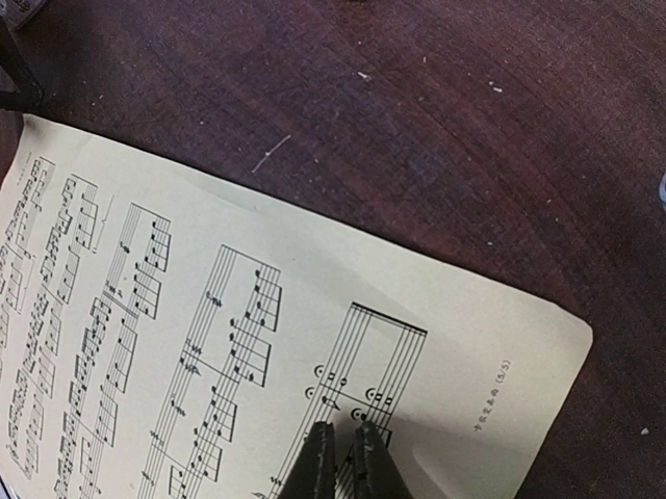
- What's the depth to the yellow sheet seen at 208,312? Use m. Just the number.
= 0.109
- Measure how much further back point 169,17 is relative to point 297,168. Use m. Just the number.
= 0.034
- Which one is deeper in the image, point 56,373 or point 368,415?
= point 56,373
